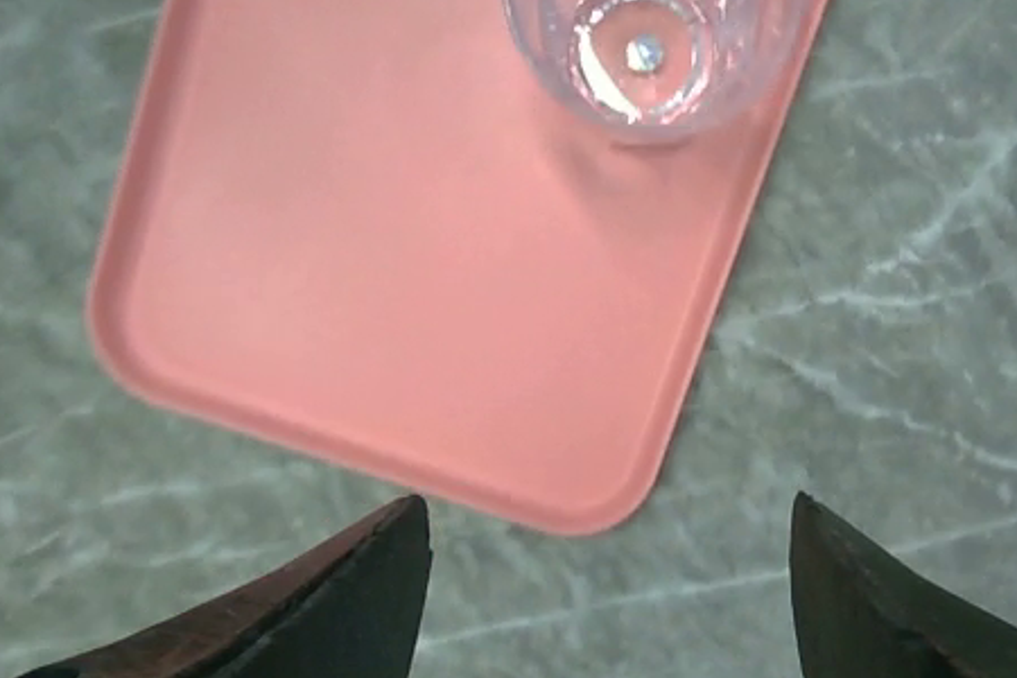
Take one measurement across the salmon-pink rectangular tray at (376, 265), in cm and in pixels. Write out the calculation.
Actual span ≈ 22.2 cm
Edges: (148, 75), (730, 266)
Span in the image = √((730 − 148)² + (266 − 75)²) = 613 px
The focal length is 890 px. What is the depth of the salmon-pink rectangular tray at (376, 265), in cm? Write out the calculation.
Depth = focal length × actual span ÷ span in the image = 890 × 22.2 ÷ 613 = 32.2 cm
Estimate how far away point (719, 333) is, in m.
0.35
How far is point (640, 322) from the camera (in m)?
0.34
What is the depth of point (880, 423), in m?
0.36
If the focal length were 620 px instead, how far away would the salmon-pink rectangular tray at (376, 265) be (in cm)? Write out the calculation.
Depth = focal length × actual span ÷ span in the image = 620 × 22.2 ÷ 613 = 22.5 cm
